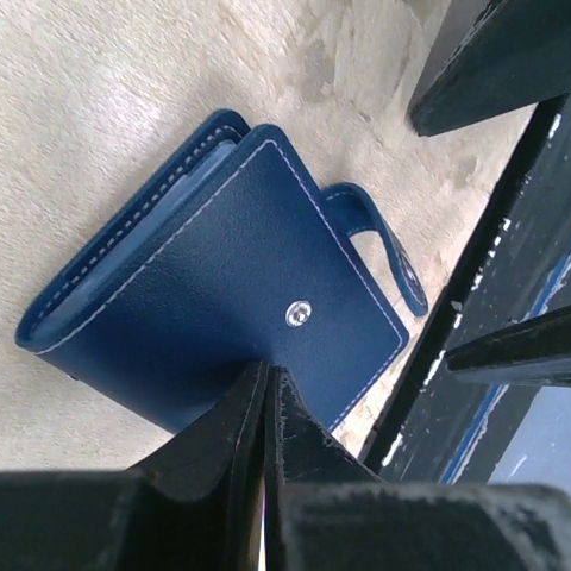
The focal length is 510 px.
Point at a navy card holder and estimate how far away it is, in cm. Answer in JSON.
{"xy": [219, 280], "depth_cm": 13.0}
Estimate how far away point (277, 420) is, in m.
0.10
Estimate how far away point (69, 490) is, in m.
0.03
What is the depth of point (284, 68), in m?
0.13
